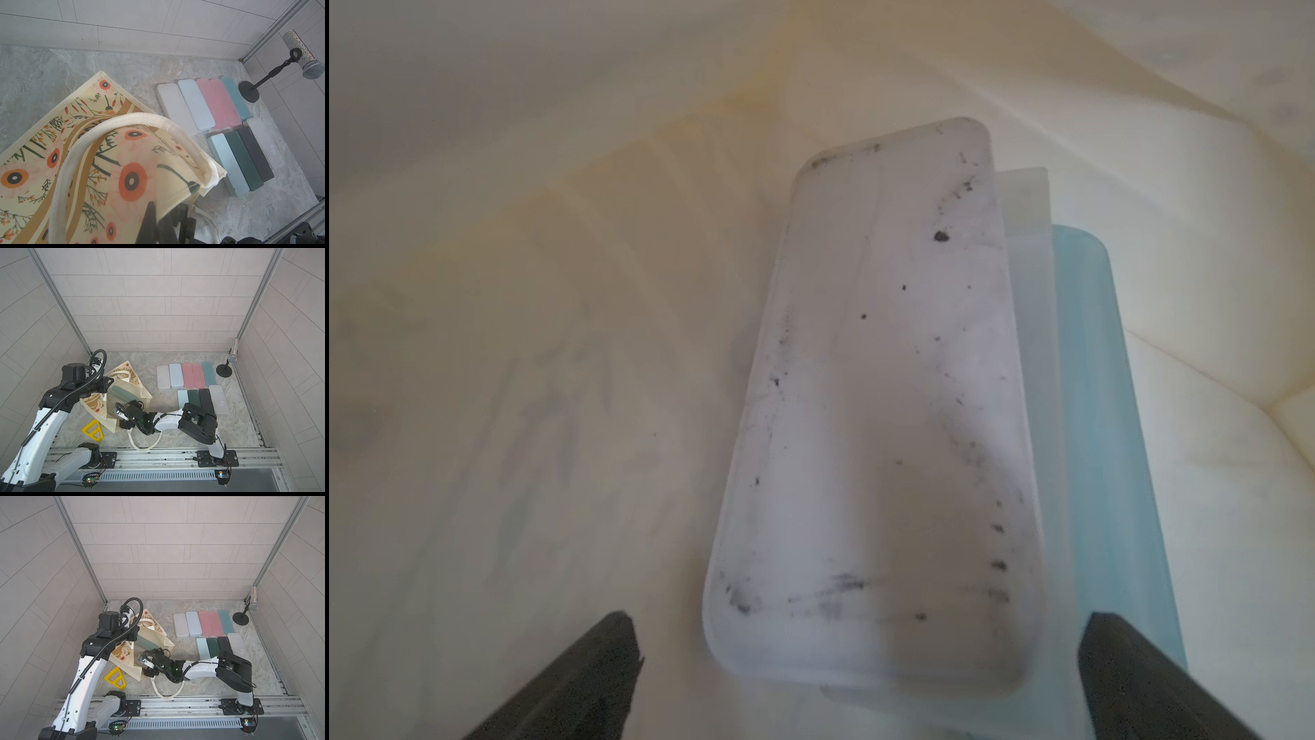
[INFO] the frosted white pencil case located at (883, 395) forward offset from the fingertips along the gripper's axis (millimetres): 46
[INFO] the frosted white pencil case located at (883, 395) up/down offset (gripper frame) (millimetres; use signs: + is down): -25
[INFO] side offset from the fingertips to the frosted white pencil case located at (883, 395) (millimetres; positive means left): -5
